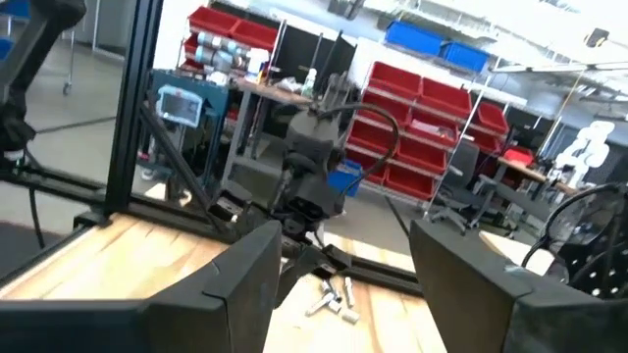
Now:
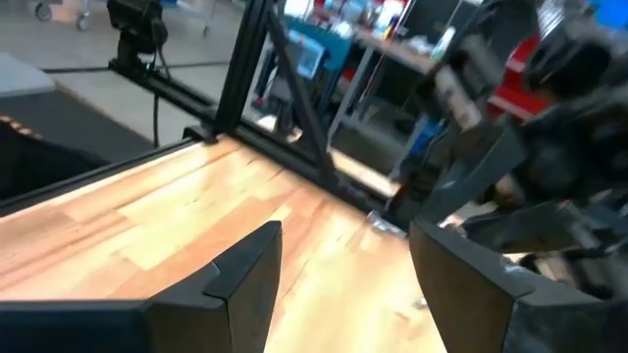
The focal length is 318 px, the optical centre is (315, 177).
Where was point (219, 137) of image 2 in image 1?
[112, 218]
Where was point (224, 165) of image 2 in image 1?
[123, 243]
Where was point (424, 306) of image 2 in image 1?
[314, 313]
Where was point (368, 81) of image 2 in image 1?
[253, 118]
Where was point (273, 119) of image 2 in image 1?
[162, 186]
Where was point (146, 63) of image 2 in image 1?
[15, 160]
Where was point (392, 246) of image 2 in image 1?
hidden
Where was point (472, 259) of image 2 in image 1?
on the gripper
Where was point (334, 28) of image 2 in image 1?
[209, 78]
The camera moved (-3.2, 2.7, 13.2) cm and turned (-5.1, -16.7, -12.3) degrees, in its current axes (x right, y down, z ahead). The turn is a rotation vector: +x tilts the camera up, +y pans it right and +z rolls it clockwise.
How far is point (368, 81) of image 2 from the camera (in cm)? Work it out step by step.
In image 1: (253, 118)
Lens distortion: small
Without the rotation = (253, 118) rotated by (5.1, 16.7, 12.3) degrees = (363, 87)
Parallax in y = 87 − 81 = 6 px, too small to triangulate
Depth ≈ 263.6 cm
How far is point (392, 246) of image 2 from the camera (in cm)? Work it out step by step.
In image 1: hidden, so can't triangulate
Depth ≈ 50.1 cm
